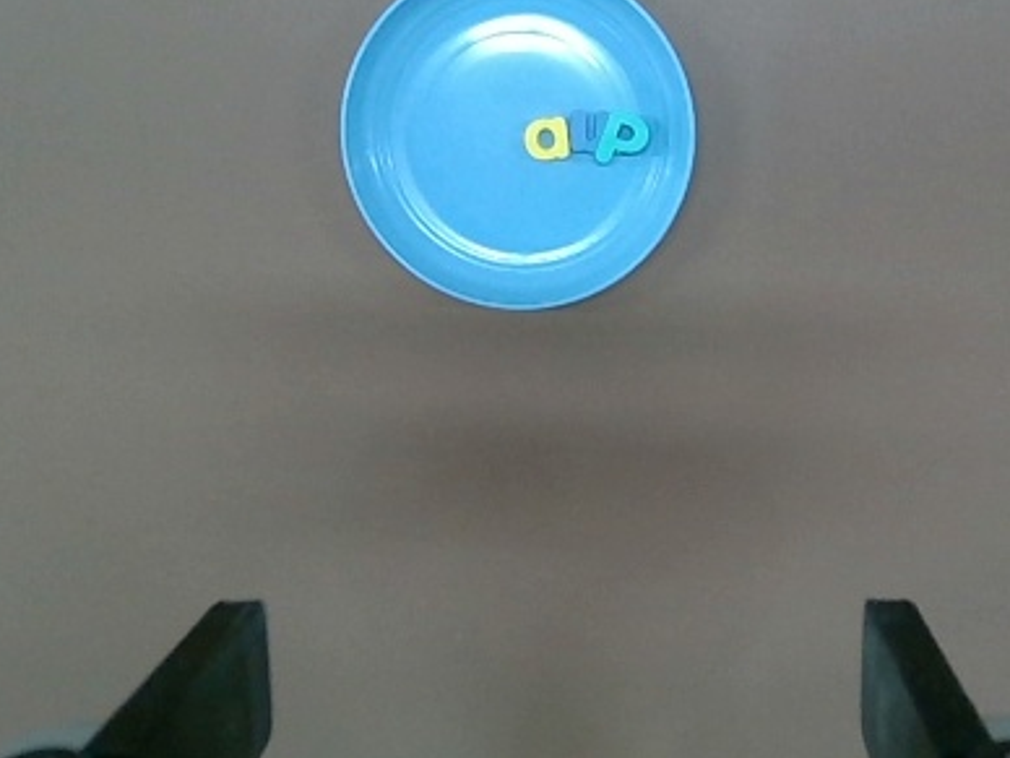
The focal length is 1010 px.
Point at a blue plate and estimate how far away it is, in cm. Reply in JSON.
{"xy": [516, 105], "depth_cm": 57.8}
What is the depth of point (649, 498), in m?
0.624
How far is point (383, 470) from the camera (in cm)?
61.7
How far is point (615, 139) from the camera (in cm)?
57.4
